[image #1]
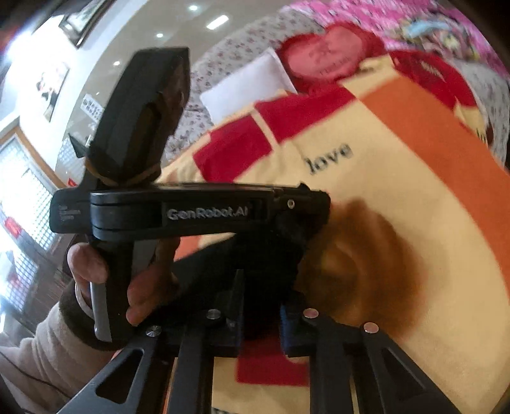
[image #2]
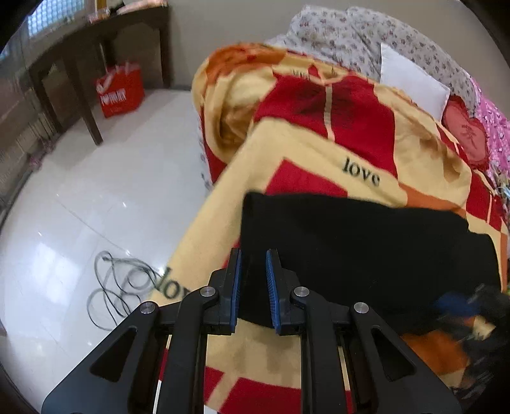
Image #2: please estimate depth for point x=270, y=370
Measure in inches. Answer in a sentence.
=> The camera is 4.7 inches from point x=270, y=370.
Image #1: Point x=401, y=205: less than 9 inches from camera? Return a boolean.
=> true
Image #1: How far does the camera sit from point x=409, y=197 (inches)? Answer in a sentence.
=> I'd say 4.4 inches.
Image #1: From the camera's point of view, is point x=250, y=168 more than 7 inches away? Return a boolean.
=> true
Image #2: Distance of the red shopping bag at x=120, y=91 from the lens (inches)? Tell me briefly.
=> Somewhere near 37.1 inches.
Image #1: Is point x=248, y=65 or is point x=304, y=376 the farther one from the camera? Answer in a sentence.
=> It's point x=248, y=65.
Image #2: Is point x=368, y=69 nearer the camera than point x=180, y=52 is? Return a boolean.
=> true
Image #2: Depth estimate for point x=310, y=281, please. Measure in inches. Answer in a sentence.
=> That's 5.6 inches.
